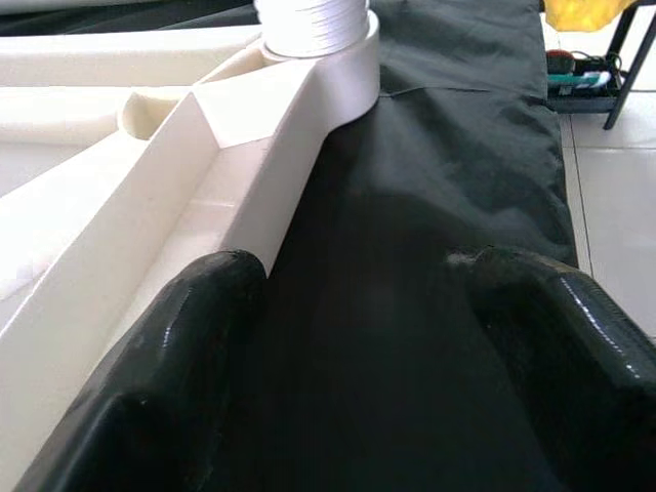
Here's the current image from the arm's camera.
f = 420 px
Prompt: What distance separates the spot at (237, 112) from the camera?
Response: 187 millimeters.

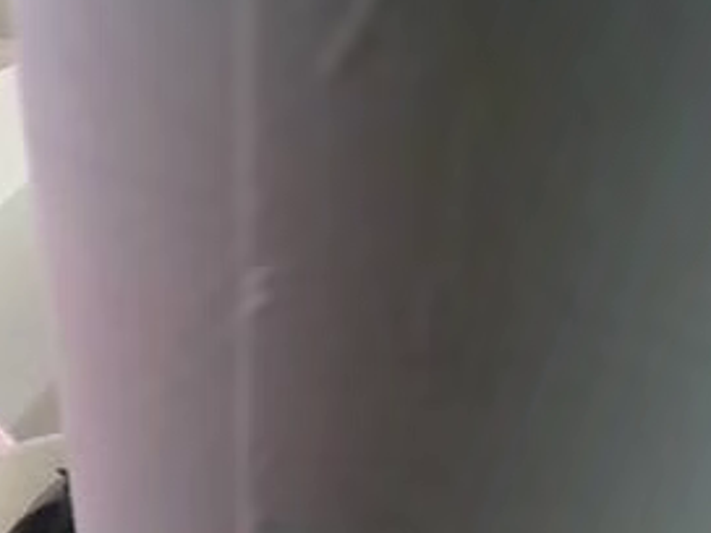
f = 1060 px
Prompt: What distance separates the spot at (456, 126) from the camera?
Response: 43 millimeters.

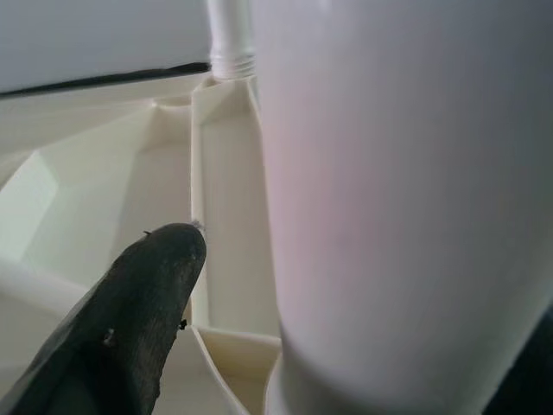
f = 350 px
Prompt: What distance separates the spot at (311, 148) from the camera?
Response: 55 millimeters.

